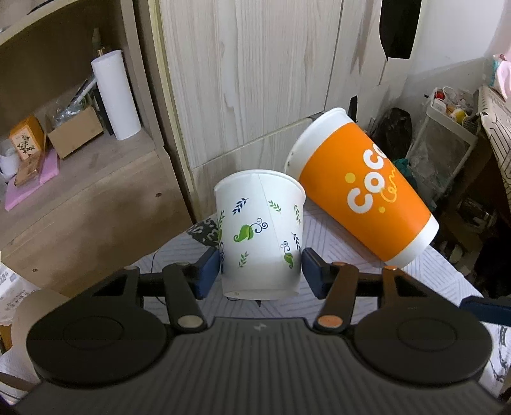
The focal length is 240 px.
[request] Panning which way, left or right, would carry the orange paper cup @ (343, 172) out of view before it ever reaches the centre?
[reply] left
[request] In the picture, if the white paper cup @ (259, 205) slid a little to the left, would the sideways gap between the white paper cup @ (259, 205) and the orange paper cup @ (343, 172) widen?
[reply] yes
